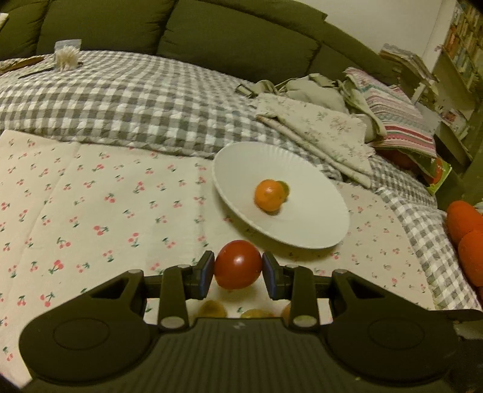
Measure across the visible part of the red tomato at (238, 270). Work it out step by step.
True span ~ 3.5 cm
Endpoints: (238, 240), (238, 289)
Span in pixels = 289 - 240 = 49 px
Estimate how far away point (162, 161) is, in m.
0.311
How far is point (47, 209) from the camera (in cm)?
19.3
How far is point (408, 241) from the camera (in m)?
0.344
